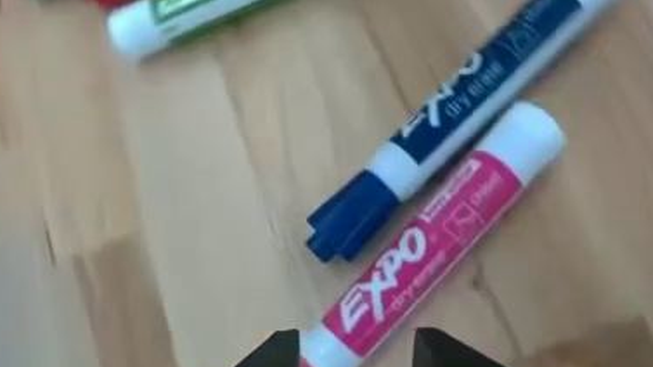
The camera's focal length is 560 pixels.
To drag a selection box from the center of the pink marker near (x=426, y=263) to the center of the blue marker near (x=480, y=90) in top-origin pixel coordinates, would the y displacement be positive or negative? negative
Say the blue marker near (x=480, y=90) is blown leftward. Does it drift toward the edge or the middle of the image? the middle
